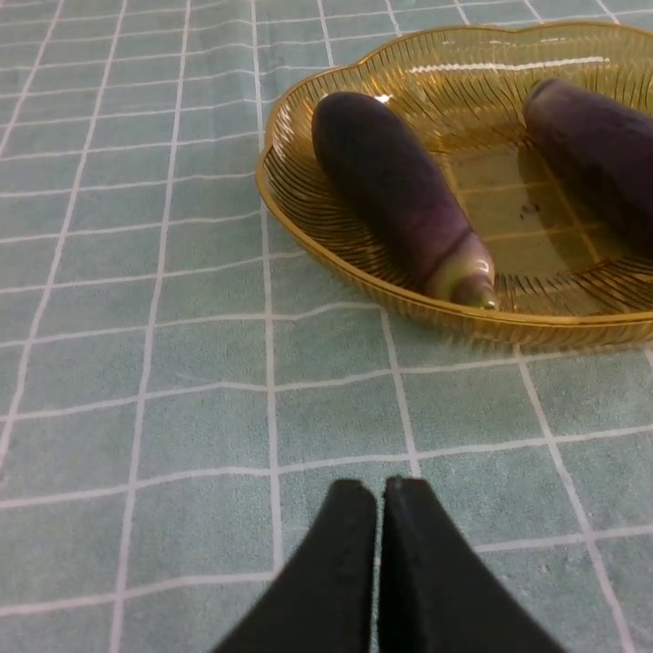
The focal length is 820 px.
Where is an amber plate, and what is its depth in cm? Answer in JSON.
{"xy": [593, 296], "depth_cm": 33.5}
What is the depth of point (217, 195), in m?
0.41
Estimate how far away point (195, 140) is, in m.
0.45
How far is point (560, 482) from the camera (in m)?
0.27
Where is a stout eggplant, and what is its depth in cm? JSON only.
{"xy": [379, 166], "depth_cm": 35.3}
